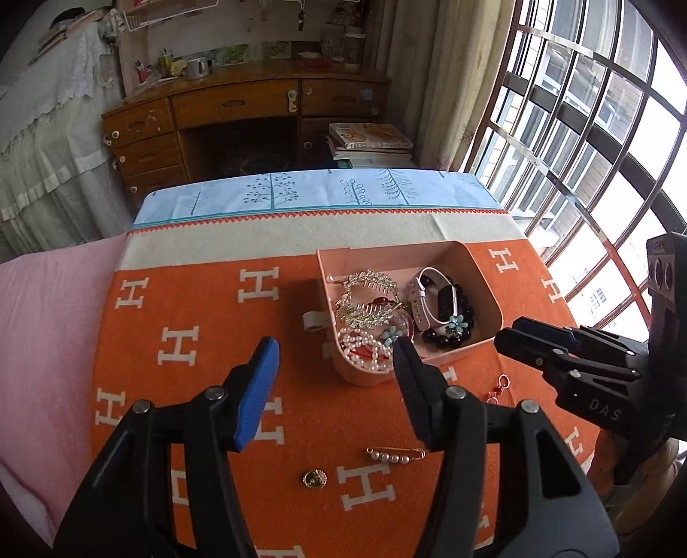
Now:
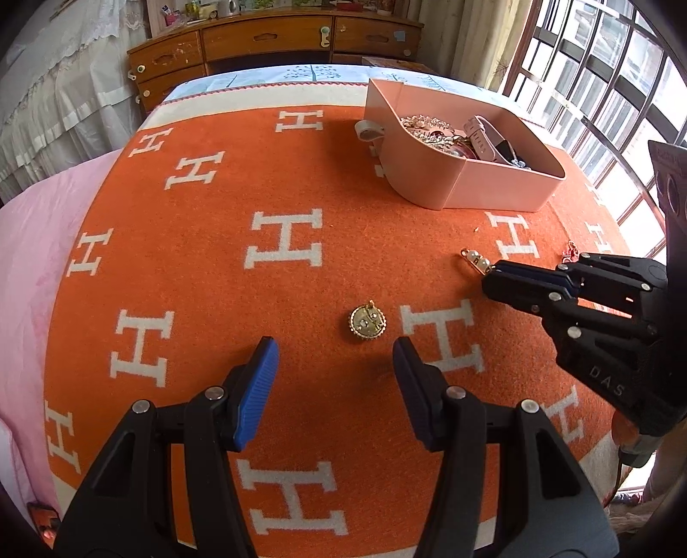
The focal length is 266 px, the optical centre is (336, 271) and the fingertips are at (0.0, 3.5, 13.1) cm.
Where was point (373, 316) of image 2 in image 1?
[318, 477]
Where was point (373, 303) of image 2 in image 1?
[318, 470]
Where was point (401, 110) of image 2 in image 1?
[349, 270]
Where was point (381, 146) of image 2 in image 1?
[326, 333]
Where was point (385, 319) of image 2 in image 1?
[326, 477]
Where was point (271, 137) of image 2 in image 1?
[235, 311]
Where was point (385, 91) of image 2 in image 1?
[331, 264]
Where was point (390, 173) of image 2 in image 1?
[333, 356]
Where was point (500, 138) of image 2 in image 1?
[444, 281]
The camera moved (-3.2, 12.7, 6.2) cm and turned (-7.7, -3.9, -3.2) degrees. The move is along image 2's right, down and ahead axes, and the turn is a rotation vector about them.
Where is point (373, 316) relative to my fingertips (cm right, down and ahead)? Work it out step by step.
Match in image 1: (318, 477)
Lens distortion: too large to triangulate
Estimated depth: about 14.0 cm
Right of the camera = (x - centre x) * depth / focal length = (373 - 336) * 14.0 / 266 = 1.9 cm
Down from the camera = (y - centre y) * depth / focal length = (316 - 271) * 14.0 / 266 = 2.4 cm
From the fingertips = (right, down, depth) - fingertips = (1.9, 2.4, 14.0) - (0.0, 3.5, 13.1) = (1.9, -1.1, 0.9) cm
Between the fingers? maybe
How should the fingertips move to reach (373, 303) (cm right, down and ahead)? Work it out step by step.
Match in image 1: (318, 470)
Lens distortion: too large to triangulate
Estimated depth: about 14.7 cm
Right of the camera = (x - centre x) * depth / focal length = (373 - 336) * 14.7 / 266 = 2.0 cm
Down from the camera = (y - centre y) * depth / focal length = (303 - 271) * 14.7 / 266 = 1.8 cm
From the fingertips = (right, down, depth) - fingertips = (2.0, 1.8, 14.7) - (0.0, 3.5, 13.1) = (2.0, -1.7, 1.6) cm
Between the fingers? no
